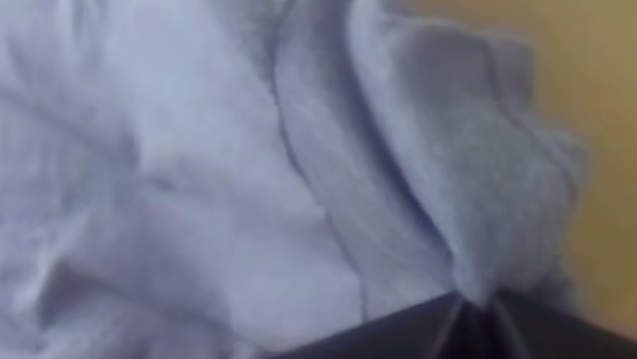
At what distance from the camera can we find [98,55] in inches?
11.39

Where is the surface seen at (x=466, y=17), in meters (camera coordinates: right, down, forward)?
(0.086, -0.098, 0.302)

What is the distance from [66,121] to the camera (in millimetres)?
297

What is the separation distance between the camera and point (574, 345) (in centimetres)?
6.0

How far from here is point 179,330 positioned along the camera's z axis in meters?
0.27

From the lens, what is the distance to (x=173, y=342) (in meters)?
0.27

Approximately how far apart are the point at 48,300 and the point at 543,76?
0.32 metres

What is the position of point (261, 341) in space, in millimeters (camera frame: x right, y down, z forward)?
(-31, 78, 255)

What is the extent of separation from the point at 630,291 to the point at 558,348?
260mm

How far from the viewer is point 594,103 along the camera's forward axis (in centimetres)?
28.8

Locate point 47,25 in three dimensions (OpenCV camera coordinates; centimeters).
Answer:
(-18.2, -9.2, 30.3)

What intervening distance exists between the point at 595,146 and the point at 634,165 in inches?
1.12

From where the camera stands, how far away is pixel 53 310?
0.28 meters

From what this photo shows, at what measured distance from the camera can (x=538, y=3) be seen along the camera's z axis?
301 mm

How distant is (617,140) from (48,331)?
36.3cm

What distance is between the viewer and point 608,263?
0.892 ft

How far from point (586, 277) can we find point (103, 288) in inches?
10.74
